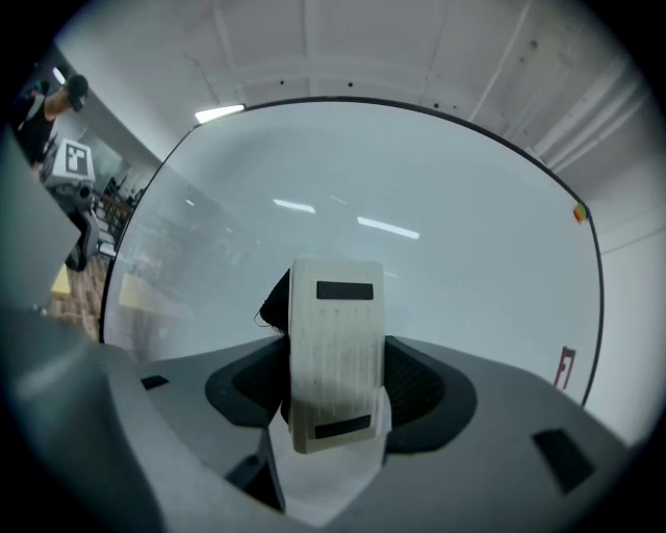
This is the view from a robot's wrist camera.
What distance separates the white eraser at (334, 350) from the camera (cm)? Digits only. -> 7
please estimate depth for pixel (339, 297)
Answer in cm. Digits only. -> 8
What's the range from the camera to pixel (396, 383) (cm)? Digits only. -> 6
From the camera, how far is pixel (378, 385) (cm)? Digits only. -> 7
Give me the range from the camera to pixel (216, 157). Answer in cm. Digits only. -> 22
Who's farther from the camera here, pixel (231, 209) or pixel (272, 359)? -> pixel (231, 209)
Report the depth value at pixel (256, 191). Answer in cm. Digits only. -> 18
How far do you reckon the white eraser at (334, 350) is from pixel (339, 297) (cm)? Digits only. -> 3
